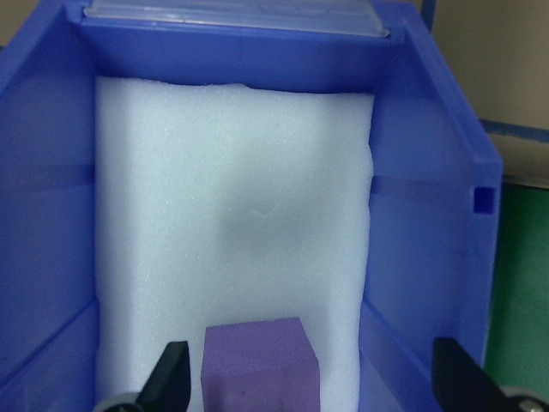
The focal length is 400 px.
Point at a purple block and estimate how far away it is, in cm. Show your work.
Position in the image: (256, 361)
Edge pixels: (202, 364), (317, 364)
Size in pixels = 317 - 202 = 115 px
Real size ≈ 6.0 cm
Distance = focal length × real size / size in pixels = 400 × 6.0 / 115 = 20.9 cm
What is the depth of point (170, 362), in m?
0.124
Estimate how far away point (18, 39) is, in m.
0.170
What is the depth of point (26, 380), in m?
0.176
